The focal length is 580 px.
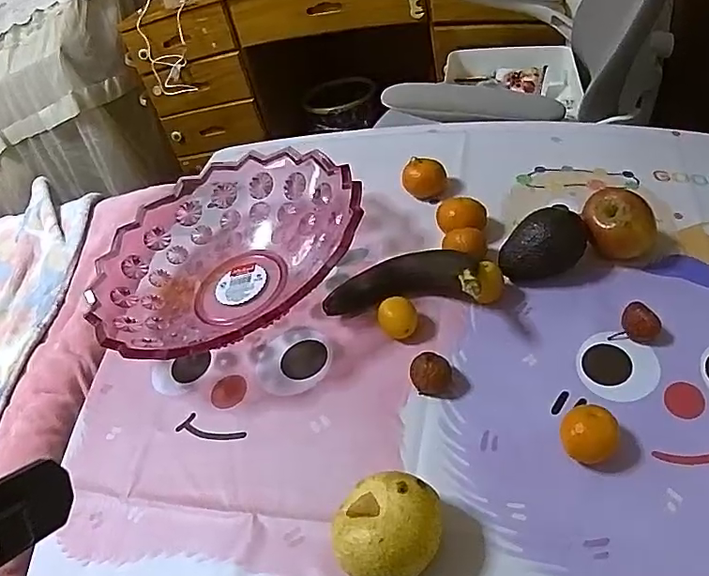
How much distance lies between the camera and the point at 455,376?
17.04 inches

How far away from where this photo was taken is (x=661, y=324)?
40.2 centimetres

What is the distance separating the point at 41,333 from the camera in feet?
2.73

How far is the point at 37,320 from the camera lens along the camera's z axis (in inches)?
33.52

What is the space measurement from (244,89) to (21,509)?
1.55 meters

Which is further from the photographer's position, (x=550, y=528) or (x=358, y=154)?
(x=358, y=154)

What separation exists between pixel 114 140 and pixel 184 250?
4.018 feet

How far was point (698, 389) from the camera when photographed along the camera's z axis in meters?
0.37

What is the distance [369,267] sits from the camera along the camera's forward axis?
504mm

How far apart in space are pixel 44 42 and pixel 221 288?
4.497 feet

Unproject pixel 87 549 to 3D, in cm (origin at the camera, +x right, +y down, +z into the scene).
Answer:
(-23.0, 19.8, 40.4)

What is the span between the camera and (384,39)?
1.59m

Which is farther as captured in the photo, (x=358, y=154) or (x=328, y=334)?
(x=358, y=154)

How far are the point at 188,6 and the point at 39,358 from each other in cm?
100.2

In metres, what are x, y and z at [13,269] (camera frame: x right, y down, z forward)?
(-0.659, -0.075, 0.977)

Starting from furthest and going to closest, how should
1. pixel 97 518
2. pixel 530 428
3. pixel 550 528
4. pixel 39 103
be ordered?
1. pixel 39 103
2. pixel 97 518
3. pixel 530 428
4. pixel 550 528

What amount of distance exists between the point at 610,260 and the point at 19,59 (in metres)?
1.72

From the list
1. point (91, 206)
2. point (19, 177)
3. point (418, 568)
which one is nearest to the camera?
point (418, 568)

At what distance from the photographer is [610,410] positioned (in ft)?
1.25

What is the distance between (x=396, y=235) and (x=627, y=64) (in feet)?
1.41

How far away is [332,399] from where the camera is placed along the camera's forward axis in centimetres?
44.6

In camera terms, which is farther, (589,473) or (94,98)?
(94,98)

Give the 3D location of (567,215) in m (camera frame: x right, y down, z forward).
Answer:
(0.175, -0.067, 0.459)
